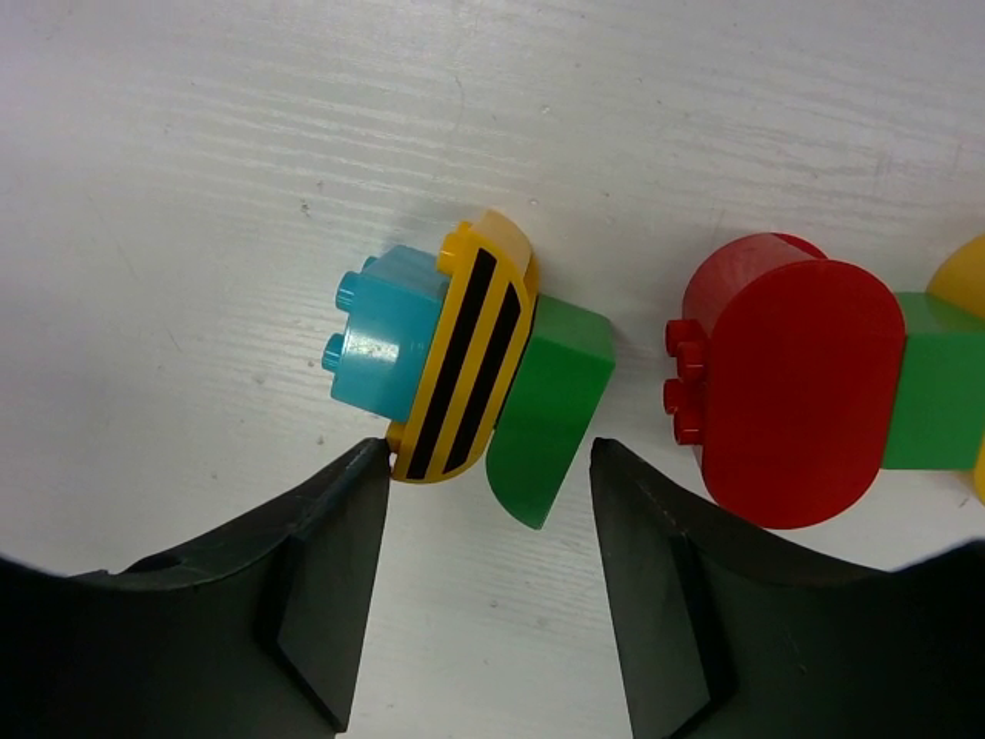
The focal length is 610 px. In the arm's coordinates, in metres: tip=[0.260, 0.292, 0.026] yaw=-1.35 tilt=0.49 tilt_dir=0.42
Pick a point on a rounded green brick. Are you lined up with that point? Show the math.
Rounded green brick: at (553, 399)
Going straight down, the gripper lands at: (487, 451)
Gap right in the image ~ 0.016 m
Gap up in the image ~ 0.019 m
Image right, in the arm's axes = (cos(yaw), sin(yaw)) = (cos(-1.35), sin(-1.35)) = (0.219, -0.976)
Image up, in the arm's axes = (-sin(yaw), cos(yaw)) = (0.976, 0.219)
Move = gap right * image right + gap up * image up = 0.016 * (0.219, -0.976) + 0.019 * (0.976, 0.219) = (0.022, -0.011) m
Target = tip + move = (0.260, 0.292) + (0.022, -0.011) = (0.282, 0.281) m
Length of the move = sqrt(0.022**2 + (-0.011)**2) = 0.025 m
Lined up (within 0.02 m)? 0.025 >= 0.02, so no
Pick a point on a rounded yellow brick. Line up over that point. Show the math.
Rounded yellow brick: at (470, 354)
Going straight down, the gripper lands at: (487, 451)
Gap right in the image ~ -0.002 m
Gap up in the image ~ 0.028 m
Image right, in the arm's axes = (cos(yaw), sin(yaw)) = (cos(-1.35), sin(-1.35)) = (0.219, -0.976)
Image up, in the arm's axes = (-sin(yaw), cos(yaw)) = (0.976, 0.219)
Move = gap right * image right + gap up * image up = -0.002 * (0.219, -0.976) + 0.028 * (0.976, 0.219) = (0.027, 0.008) m
Target = tip + move = (0.260, 0.292) + (0.027, 0.008) = (0.287, 0.300) m
Length of the move = sqrt(0.027**2 + 0.008**2) = 0.028 m
Already lined up (within 0.02 m)? 0.028 >= 0.02, so no
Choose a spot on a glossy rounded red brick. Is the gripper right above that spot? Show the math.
Glossy rounded red brick: at (793, 393)
Going straight down, the gripper lands at: (487, 451)
Gap right in the image ~ 0.065 m
Gap up in the image ~ 0.022 m
Image right, in the arm's axes = (cos(yaw), sin(yaw)) = (cos(-1.35), sin(-1.35)) = (0.219, -0.976)
Image up, in the arm's axes = (-sin(yaw), cos(yaw)) = (0.976, 0.219)
Move = gap right * image right + gap up * image up = 0.065 * (0.219, -0.976) + 0.022 * (0.976, 0.219) = (0.036, -0.059) m
Target = tip + move = (0.260, 0.292) + (0.036, -0.059) = (0.296, 0.233) m
Length of the move = sqrt(0.036**2 + (-0.059)**2) = 0.069 m
Lined up (within 0.02 m)? 0.069 >= 0.02, so no
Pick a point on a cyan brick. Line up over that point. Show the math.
Cyan brick: at (376, 348)
Going straight down, the gripper lands at: (487, 451)
Gap right in the image ~ -0.023 m
Gap up in the image ~ 0.029 m
Image right, in the arm's axes = (cos(yaw), sin(yaw)) = (cos(-1.35), sin(-1.35)) = (0.219, -0.976)
Image up, in the arm's axes = (-sin(yaw), cos(yaw)) = (0.976, 0.219)
Move = gap right * image right + gap up * image up = -0.023 * (0.219, -0.976) + 0.029 * (0.976, 0.219) = (0.023, 0.029) m
Target = tip + move = (0.260, 0.292) + (0.023, 0.029) = (0.283, 0.321) m
Length of the move = sqrt(0.023**2 + 0.029**2) = 0.037 m
Already lined up (within 0.02 m)? 0.037 >= 0.02, so no
